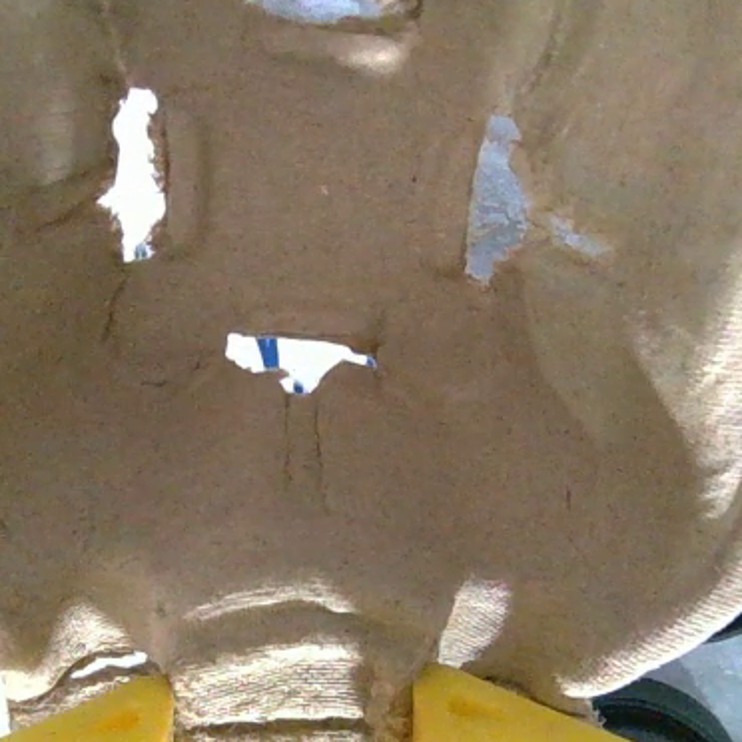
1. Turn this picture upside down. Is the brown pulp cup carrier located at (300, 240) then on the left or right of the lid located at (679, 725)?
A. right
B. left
A. right
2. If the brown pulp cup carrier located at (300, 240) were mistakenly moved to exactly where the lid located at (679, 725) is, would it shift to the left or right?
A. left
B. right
B. right
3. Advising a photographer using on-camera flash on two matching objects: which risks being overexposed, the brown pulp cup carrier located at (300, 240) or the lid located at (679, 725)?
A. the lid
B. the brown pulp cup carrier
B. the brown pulp cup carrier
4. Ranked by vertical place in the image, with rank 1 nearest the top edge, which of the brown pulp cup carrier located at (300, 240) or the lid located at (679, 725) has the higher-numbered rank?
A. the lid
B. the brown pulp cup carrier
A. the lid
